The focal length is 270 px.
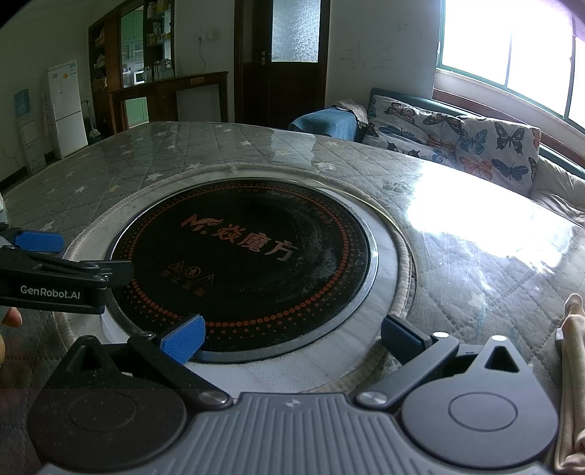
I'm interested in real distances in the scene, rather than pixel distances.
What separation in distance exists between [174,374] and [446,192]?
0.378 m

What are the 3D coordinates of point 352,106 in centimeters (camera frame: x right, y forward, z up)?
(37.3, 150.8, 92.7)

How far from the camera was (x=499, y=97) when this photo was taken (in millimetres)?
1518

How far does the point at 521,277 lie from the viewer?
19.6 cm

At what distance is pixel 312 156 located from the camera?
38.8 centimetres

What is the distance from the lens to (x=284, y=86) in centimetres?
209.2

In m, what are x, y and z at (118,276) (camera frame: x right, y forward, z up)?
(-0.122, 0.161, -0.016)

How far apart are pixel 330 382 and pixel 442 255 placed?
15.8 cm

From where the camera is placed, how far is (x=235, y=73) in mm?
2017

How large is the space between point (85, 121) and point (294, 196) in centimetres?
488.9

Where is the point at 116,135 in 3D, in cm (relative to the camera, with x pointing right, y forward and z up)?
(-48.1, 57.0, 32.0)

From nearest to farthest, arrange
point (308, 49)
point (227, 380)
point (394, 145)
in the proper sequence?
point (227, 380), point (394, 145), point (308, 49)

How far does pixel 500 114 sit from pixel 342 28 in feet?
4.409

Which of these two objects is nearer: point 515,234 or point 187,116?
point 515,234

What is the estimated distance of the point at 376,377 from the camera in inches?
5.05

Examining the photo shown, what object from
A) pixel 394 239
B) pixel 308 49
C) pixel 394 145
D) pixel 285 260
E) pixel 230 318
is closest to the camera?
pixel 230 318

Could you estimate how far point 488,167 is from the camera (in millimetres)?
1248

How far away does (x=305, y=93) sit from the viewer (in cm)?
201.2

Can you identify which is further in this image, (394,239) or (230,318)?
(394,239)

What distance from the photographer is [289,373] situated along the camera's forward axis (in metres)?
0.134

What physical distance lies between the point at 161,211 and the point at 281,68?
7.833ft

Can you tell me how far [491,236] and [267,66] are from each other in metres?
2.539

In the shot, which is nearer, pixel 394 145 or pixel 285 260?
pixel 285 260
